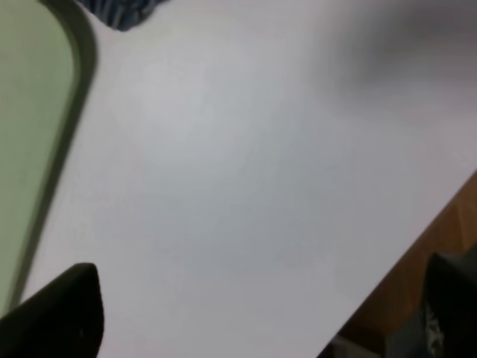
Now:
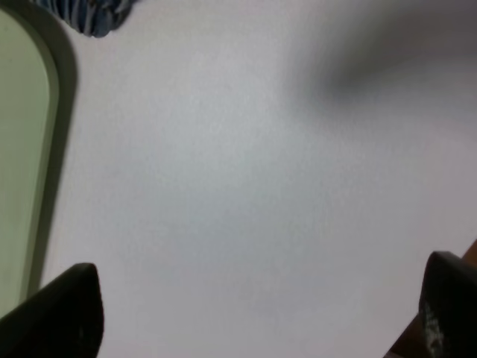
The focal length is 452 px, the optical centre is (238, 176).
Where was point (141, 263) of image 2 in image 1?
[138, 235]
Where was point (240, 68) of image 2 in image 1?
[245, 70]
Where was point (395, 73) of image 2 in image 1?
[374, 85]
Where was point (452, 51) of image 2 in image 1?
[421, 71]
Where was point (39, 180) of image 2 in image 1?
[51, 154]
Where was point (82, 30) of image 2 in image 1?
[110, 24]
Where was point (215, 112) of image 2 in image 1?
[219, 105]
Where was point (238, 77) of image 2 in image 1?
[242, 77]
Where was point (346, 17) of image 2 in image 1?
[338, 35]
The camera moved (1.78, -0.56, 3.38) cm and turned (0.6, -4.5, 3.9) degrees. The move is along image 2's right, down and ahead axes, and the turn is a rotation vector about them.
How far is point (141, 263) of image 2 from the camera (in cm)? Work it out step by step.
In image 1: (138, 235)
Lens distortion: small
With the camera's turn undone = (138, 235) rotated by (-0.6, 4.5, -3.9) degrees = (179, 244)
Parallax in x = 179 − 141 = 38 px
Pixels from centre = 179 − 238 = -59 px
Depth = (focal length × move right − pixels from centre × move ahead) ÷ parallax = (452 × 1.78 − (-59) × 3.38) ÷ 38 = (804.56 − (-199.42)) ÷ 38 = 1003.98 ÷ 38 = 26.4 cm
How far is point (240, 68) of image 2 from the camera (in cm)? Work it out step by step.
In image 1: (245, 70)
Lens distortion: small
With the camera's turn undone = (245, 70) rotated by (-0.6, 4.5, -3.9) degrees = (273, 73)
Parallax in x = 273 − 240 = 33 px
Pixels from centre = 273 − 238 = 35 px
Depth = (focal length × move right − pixels from centre × move ahead) ÷ parallax = (452 × 1.78 − 35 × 3.38) ÷ 33 = (804.56 − 118.3) ÷ 33 = 686.26 ÷ 33 = 20.8 cm
